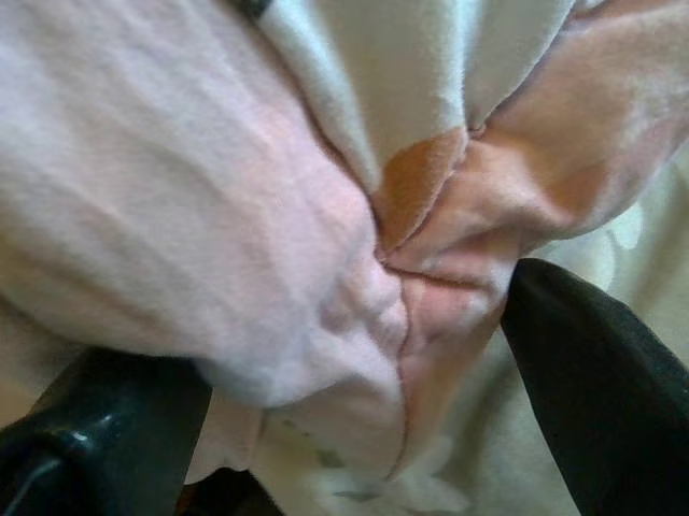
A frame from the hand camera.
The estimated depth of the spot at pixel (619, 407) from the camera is 65 millimeters.
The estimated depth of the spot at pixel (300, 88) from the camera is 60 millimeters.
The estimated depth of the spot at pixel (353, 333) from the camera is 76 millimeters.
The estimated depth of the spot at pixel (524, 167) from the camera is 77 millimeters.
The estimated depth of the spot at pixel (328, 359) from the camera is 72 millimeters.
